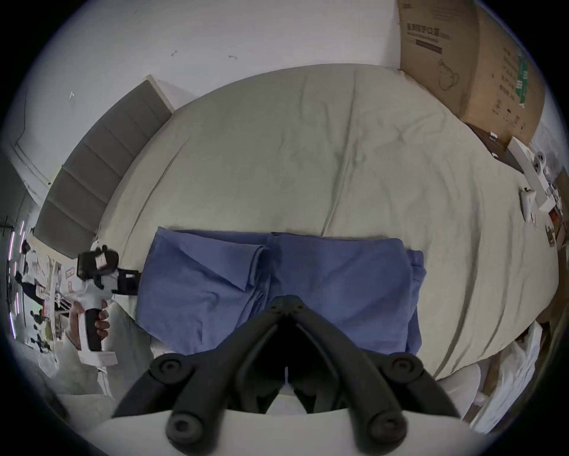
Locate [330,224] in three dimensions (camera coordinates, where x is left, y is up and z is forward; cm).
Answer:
(-6.0, 0.5, 21.3)

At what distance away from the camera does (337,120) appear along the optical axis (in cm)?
30.9

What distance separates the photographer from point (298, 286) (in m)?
0.18

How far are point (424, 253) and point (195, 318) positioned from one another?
0.31 m

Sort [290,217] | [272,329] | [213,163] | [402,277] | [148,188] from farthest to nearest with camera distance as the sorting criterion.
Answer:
[148,188] → [213,163] → [290,217] → [402,277] → [272,329]

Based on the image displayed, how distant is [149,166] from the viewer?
1.544 ft

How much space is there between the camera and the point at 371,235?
0.636ft

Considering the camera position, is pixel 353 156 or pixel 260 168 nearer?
pixel 353 156

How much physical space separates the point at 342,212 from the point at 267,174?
0.14 meters

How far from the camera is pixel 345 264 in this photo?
176mm

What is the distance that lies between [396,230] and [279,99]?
1.595 ft

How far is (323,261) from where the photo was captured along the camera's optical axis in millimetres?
183

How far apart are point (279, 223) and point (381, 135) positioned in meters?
0.27

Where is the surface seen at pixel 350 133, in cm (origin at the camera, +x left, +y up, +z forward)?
(-13.0, 18.8, 28.2)

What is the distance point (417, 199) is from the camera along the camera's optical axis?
197 mm

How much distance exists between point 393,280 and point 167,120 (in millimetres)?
1303

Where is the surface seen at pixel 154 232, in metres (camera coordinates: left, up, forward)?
(0.282, -0.008, 0.297)

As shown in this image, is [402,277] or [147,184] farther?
[147,184]

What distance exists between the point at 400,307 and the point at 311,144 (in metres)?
0.29

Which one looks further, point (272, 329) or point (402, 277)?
point (402, 277)

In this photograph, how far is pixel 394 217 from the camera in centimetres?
19.6

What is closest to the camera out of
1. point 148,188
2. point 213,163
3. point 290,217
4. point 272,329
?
point 272,329

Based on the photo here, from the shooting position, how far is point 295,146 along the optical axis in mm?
296
